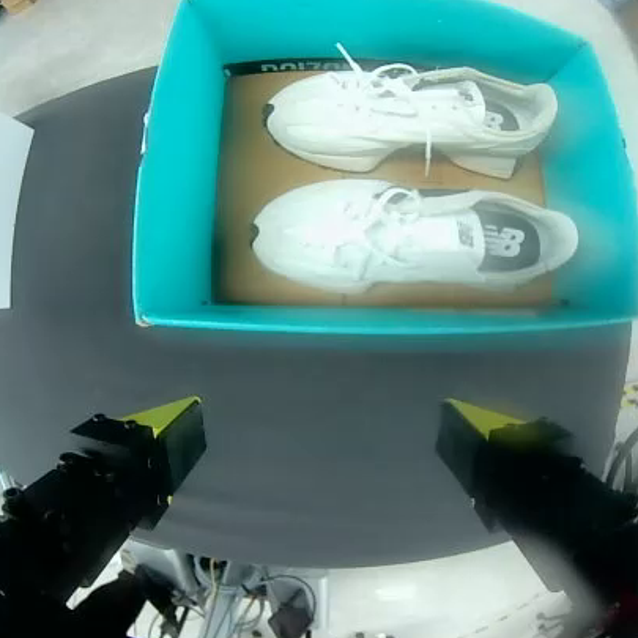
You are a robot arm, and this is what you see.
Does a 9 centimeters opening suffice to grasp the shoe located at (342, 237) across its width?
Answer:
yes
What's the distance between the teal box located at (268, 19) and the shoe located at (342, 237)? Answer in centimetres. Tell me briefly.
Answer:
About 22.7 centimeters, straight-line.
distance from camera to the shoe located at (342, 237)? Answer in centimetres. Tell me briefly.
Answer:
About 25.5 centimeters.
